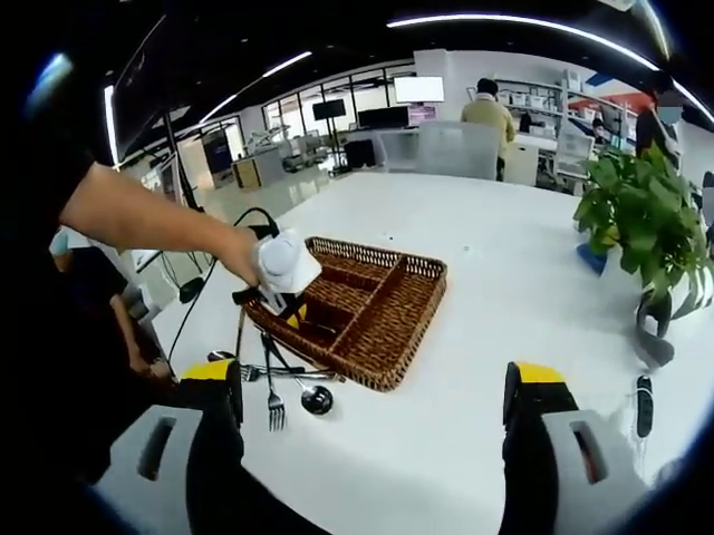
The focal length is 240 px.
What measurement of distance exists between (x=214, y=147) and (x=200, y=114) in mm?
1184

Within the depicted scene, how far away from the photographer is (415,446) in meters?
0.218

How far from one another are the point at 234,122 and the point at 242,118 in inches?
11.06

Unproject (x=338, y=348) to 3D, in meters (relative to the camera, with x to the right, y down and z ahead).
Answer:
(-0.047, 0.130, 0.327)

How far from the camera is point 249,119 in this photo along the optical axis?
5594 millimetres

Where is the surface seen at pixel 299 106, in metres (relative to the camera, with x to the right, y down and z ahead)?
(-1.938, -4.206, 5.258)

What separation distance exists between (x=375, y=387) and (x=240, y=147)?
24.068ft

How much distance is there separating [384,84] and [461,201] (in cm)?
557.8

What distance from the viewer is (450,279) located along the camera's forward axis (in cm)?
48.2

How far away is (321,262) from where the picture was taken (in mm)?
565

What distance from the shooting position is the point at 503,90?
127.30 inches

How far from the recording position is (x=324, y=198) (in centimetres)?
97.0

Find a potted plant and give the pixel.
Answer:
[642,217]

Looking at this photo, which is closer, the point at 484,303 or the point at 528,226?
the point at 484,303

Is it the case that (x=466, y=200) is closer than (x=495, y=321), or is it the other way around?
(x=495, y=321)

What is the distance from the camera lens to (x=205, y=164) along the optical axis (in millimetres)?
5142

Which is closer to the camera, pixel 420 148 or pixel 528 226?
pixel 528 226

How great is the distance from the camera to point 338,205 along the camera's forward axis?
2.906 ft
